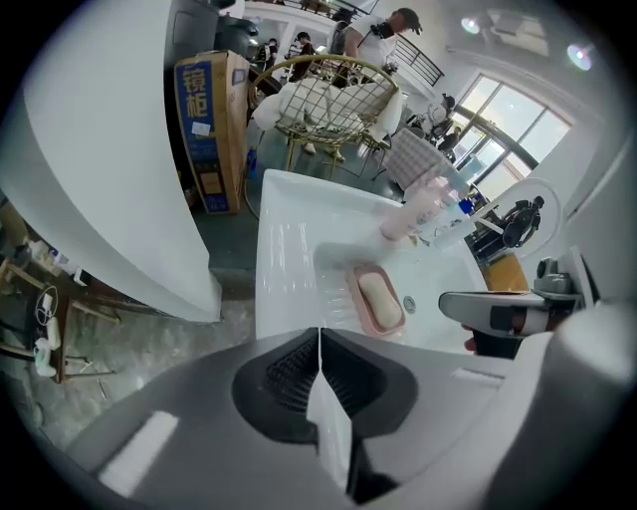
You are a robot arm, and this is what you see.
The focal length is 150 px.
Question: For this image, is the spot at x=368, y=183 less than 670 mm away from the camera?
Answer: Nope.

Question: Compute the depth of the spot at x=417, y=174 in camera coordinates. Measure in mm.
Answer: 1032 mm.

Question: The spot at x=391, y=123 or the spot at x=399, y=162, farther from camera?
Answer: The spot at x=399, y=162.

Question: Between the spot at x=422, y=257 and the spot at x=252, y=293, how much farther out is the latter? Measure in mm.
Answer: 523 mm.

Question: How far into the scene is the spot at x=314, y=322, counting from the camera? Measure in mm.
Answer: 148 mm.

